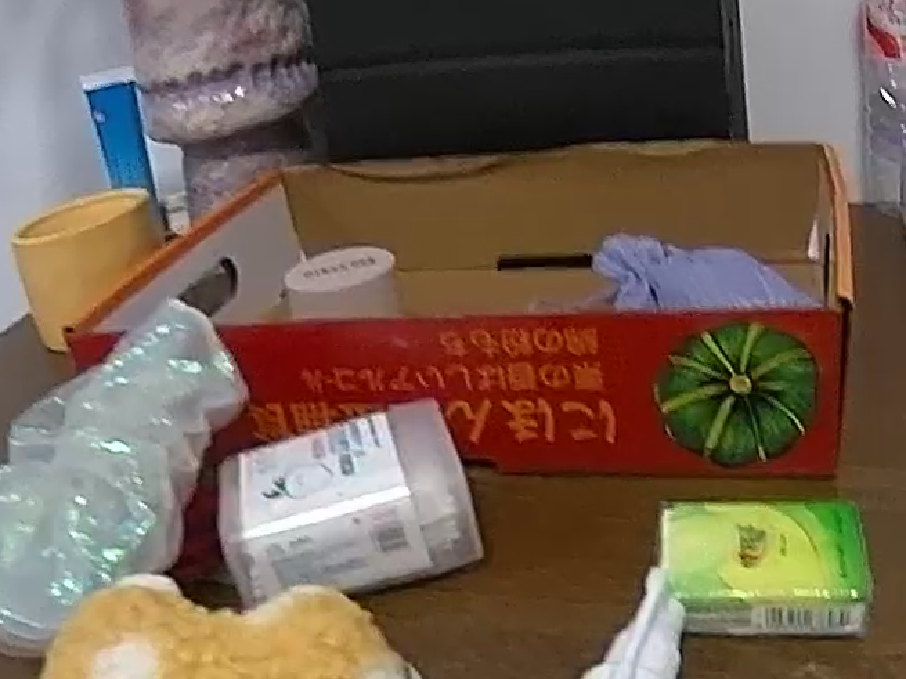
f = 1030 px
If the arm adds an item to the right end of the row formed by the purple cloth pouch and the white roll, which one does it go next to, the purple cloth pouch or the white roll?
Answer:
The purple cloth pouch.
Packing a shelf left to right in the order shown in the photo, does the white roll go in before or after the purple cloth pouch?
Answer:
Before.
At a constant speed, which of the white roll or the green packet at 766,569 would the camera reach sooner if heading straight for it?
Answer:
The green packet.
